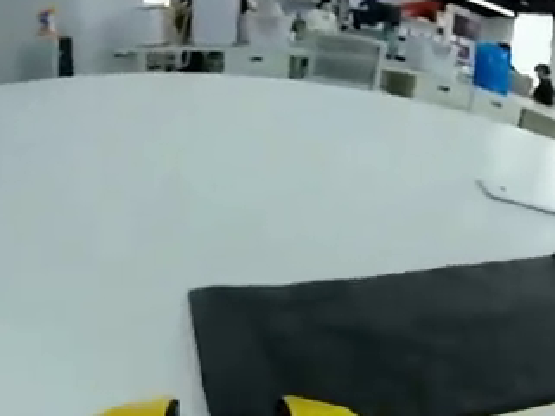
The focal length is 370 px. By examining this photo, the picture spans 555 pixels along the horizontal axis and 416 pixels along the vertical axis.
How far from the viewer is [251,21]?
212.1 centimetres

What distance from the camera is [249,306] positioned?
18.4cm

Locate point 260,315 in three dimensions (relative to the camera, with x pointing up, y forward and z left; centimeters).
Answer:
(-5.4, 17.9, 0.8)

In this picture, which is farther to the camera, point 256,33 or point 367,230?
point 256,33

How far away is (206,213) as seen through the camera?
267 mm

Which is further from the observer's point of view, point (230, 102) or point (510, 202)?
point (230, 102)

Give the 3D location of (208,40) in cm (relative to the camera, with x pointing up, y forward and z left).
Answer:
(107.7, 214.2, 40.6)

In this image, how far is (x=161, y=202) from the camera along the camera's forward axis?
275 millimetres

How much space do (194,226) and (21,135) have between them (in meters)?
0.375

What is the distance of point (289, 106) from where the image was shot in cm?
62.1

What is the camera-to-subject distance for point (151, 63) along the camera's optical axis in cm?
274.0

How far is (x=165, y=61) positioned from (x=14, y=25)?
49.60 inches

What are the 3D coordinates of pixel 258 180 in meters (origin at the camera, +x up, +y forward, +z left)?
(0.025, 0.326, 0.017)

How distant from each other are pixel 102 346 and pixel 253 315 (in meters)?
0.076

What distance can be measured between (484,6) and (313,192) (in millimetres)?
7633

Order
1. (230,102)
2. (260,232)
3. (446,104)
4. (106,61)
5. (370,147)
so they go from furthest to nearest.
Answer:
(106,61), (446,104), (230,102), (370,147), (260,232)

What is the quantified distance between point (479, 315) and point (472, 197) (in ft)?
0.652

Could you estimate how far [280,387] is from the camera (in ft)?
0.464

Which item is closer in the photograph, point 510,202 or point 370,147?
point 510,202

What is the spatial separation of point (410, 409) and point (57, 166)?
1.216 ft

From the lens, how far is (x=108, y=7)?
224.8 cm

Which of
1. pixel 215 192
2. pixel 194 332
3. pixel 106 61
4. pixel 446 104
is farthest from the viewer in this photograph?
pixel 106 61

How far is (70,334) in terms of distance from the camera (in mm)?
150
